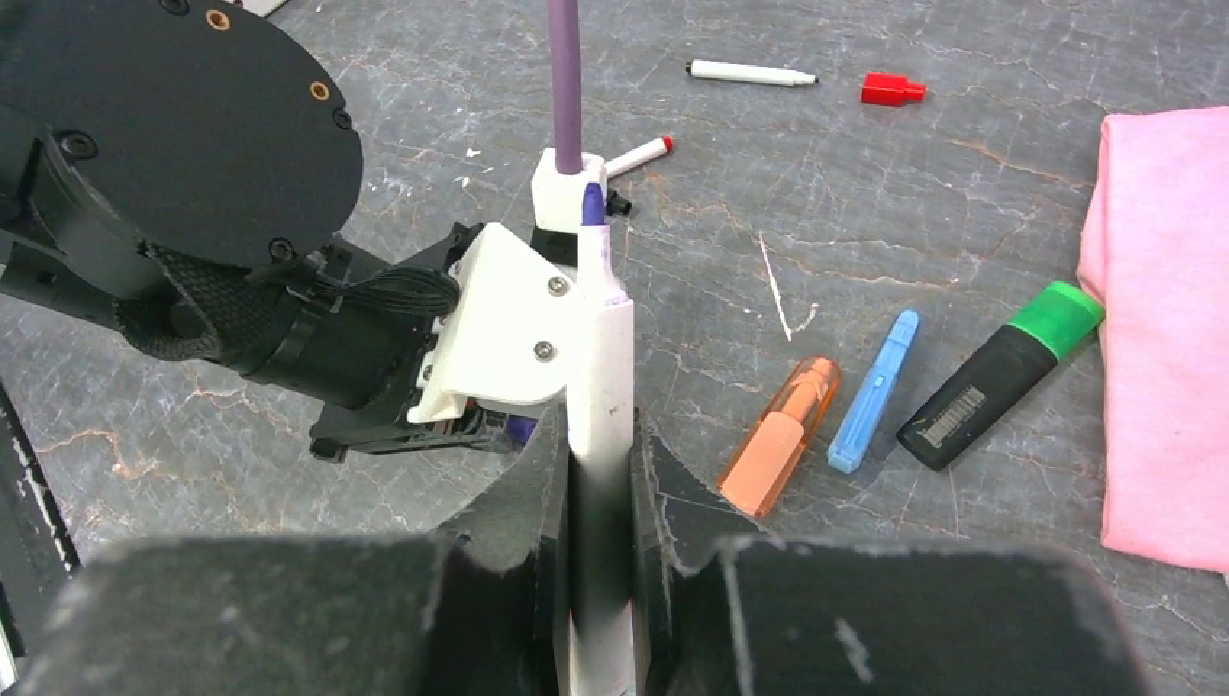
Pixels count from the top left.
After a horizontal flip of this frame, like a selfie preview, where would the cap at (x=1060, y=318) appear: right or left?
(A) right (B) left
(B)

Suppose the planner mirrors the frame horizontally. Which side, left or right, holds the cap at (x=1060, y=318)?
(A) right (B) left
(B)

